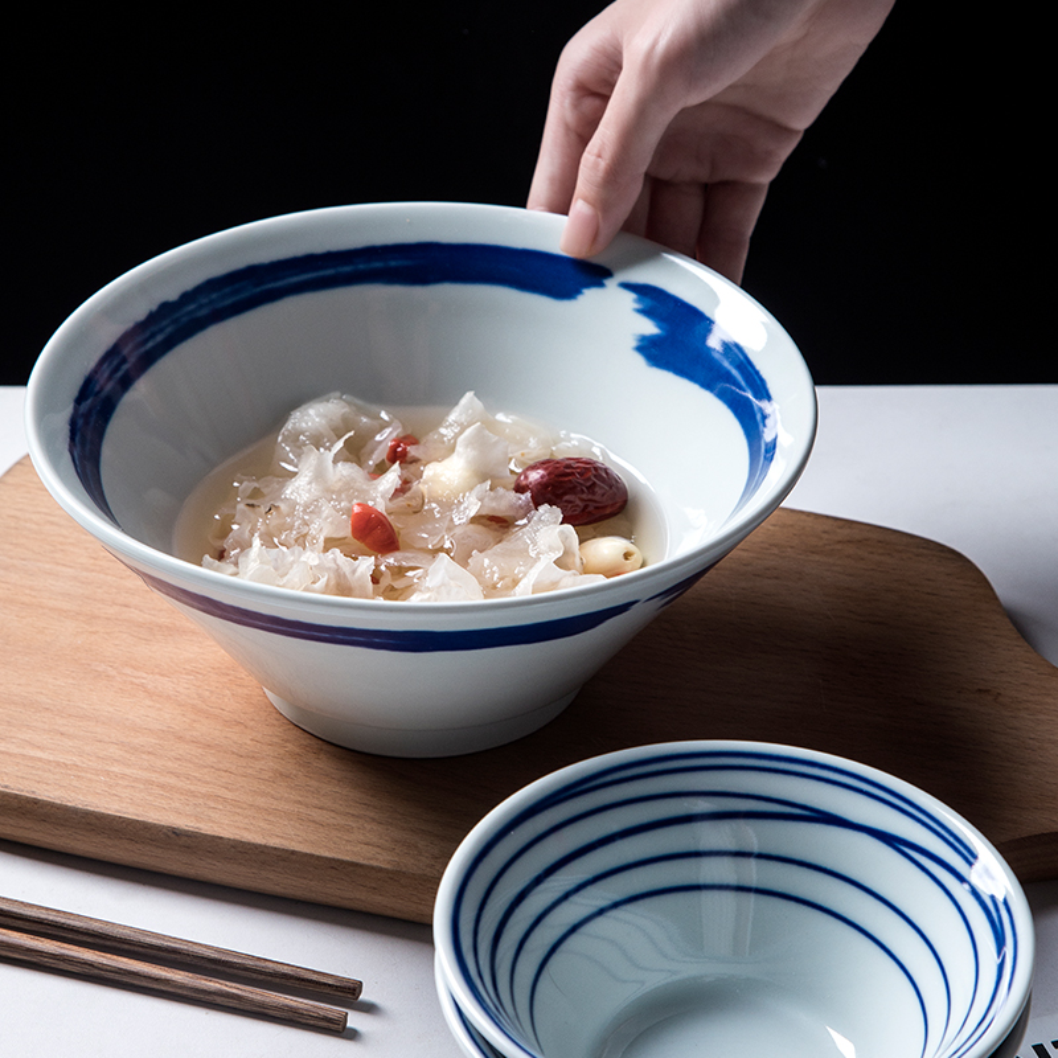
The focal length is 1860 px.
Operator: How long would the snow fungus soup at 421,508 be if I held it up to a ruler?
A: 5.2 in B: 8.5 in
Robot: A
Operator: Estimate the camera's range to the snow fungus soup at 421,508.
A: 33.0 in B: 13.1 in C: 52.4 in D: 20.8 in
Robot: D
